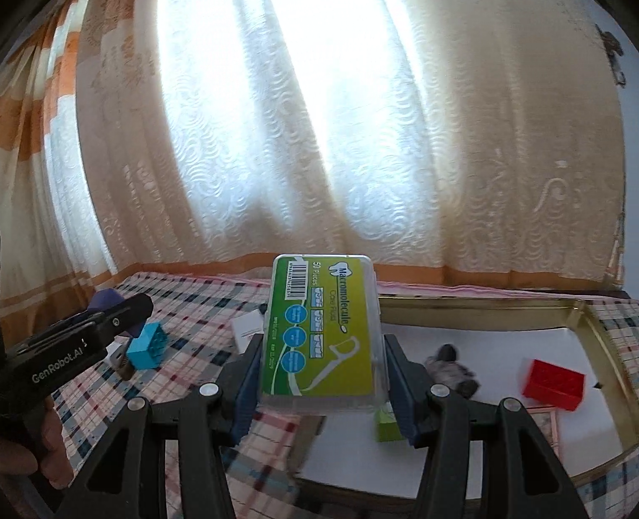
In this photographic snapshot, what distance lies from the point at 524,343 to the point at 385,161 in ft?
0.882

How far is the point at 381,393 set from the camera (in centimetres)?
8.8

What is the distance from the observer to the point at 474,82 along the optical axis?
209mm

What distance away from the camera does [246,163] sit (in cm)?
41.1

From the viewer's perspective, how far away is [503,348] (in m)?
0.210

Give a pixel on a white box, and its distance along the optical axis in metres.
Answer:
(245, 326), 0.295 metres

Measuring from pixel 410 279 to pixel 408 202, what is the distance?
0.120m

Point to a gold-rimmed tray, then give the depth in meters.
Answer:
(478,303), 0.234 meters

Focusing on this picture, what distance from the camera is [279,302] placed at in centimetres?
11.4

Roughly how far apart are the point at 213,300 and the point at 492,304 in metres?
0.415

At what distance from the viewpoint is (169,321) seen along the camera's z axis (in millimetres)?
369

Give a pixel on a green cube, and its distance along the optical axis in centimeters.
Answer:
(386,425), 15.0 centimeters

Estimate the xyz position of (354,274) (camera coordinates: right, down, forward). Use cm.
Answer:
(1.7, 0.7, 12.4)

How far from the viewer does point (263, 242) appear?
466 millimetres

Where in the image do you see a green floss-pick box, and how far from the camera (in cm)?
(321, 332), 10.4 cm

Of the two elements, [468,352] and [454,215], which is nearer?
[468,352]

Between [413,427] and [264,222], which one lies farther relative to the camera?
[264,222]

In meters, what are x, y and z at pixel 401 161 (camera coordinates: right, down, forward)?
(0.098, -0.118, 0.283)

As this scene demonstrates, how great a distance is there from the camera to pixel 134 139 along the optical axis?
1.332 feet

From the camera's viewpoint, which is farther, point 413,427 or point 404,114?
point 404,114

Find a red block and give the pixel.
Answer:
(551,383)

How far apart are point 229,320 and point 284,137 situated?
0.879 feet
